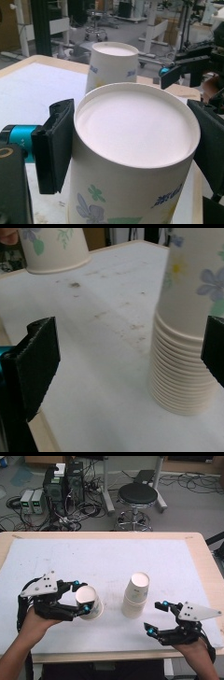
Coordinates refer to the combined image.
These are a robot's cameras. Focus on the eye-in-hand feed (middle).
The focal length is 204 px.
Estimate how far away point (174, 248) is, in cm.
13.1
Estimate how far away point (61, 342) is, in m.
0.31
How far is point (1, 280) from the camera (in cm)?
50.4
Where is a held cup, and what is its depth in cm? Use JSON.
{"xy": [52, 246], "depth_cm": 18.4}
